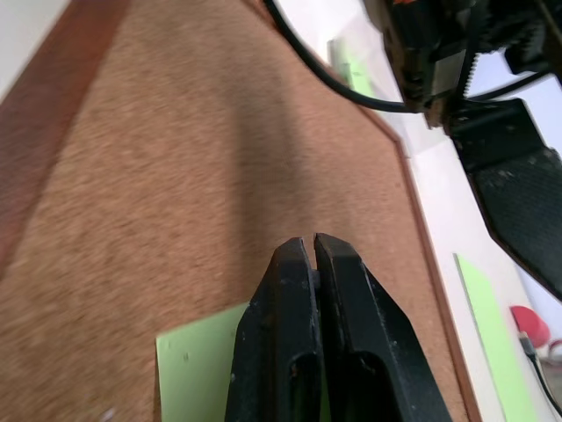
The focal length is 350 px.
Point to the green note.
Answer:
(198, 369)

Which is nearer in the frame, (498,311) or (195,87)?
(195,87)

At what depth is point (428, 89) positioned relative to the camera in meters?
0.11

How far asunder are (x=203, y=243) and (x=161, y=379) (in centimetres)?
4.6

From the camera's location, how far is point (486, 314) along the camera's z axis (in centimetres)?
37.4

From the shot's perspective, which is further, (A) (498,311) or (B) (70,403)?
(A) (498,311)

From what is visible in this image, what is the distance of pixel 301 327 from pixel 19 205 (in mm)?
78

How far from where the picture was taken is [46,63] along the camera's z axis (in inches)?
4.30

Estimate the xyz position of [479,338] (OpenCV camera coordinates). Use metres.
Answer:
(0.194, 0.120, 0.324)

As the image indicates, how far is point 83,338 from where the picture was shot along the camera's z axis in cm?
8.5

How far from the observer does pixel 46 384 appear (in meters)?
0.08

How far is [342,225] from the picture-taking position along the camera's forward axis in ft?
0.66

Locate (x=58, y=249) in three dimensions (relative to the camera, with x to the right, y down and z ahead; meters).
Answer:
(-0.057, 0.010, 0.089)

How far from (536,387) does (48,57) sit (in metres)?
0.54

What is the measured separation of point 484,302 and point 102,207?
1.357 ft

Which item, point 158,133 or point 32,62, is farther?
point 158,133

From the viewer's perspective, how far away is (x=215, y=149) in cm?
15.0

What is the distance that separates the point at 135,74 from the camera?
0.444 ft
